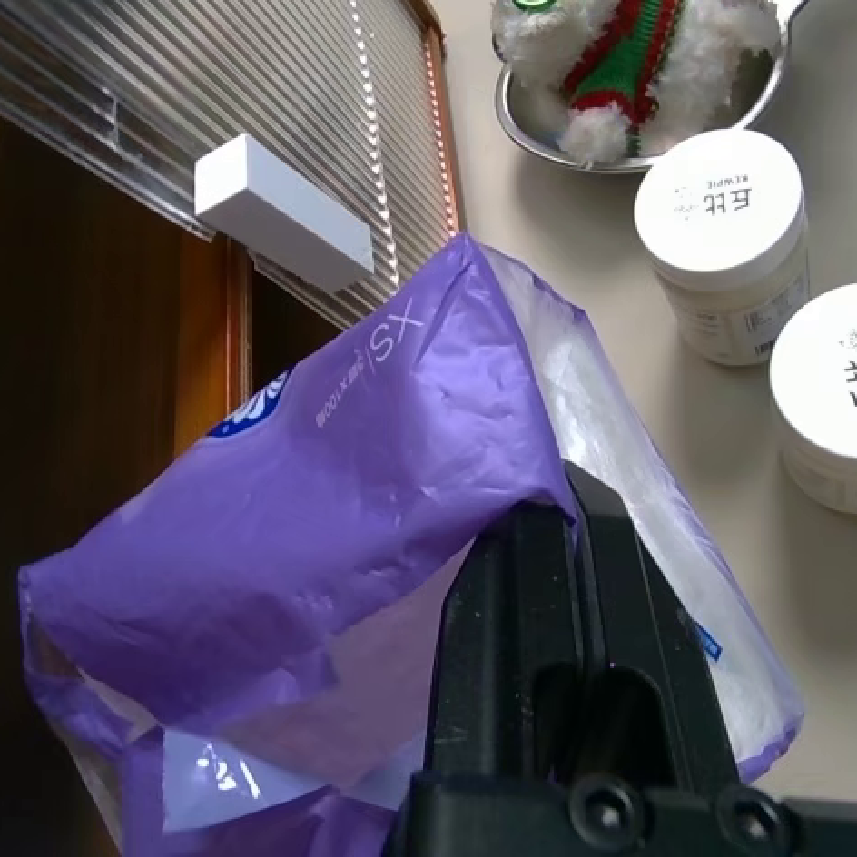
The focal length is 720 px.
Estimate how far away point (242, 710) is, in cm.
12.4
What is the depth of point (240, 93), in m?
0.244
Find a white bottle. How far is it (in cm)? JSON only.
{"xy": [719, 202], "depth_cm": 24.1}
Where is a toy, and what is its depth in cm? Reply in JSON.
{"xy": [627, 68], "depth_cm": 33.3}
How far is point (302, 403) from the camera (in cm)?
12.6
